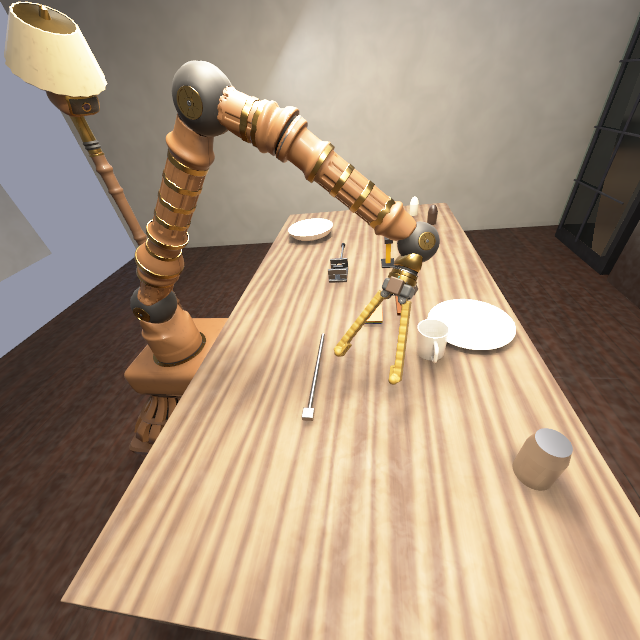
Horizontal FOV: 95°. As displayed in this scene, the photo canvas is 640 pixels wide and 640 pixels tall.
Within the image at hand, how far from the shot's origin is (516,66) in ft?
8.039

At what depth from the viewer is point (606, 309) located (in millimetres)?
2083

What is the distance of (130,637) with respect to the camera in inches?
42.03

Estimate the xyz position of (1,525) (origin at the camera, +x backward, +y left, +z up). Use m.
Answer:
(-1.430, 1.553, -1.002)

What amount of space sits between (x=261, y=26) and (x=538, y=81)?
2.401 m

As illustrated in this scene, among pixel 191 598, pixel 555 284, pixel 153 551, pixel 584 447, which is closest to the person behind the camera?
pixel 191 598

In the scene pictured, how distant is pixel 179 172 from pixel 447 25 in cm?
295.0

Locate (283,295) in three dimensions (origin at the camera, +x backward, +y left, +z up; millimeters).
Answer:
(-1254, 156, 105)

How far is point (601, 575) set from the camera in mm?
477

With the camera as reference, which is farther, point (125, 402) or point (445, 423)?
point (125, 402)

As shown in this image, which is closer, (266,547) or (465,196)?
(266,547)

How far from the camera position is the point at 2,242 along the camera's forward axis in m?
3.871

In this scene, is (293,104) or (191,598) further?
(293,104)

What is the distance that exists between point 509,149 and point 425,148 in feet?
2.566

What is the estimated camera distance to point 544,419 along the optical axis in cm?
69.2

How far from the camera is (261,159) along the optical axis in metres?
3.160

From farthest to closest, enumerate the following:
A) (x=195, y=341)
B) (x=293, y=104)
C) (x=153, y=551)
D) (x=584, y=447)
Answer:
1. (x=293, y=104)
2. (x=195, y=341)
3. (x=584, y=447)
4. (x=153, y=551)

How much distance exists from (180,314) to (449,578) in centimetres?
109.2

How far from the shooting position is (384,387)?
2.686ft

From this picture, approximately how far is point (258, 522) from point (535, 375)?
2.547 feet

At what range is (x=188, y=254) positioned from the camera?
3.790 m

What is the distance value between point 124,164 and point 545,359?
175.75 inches

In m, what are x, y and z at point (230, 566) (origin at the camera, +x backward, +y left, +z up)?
(-0.546, 0.167, -0.459)
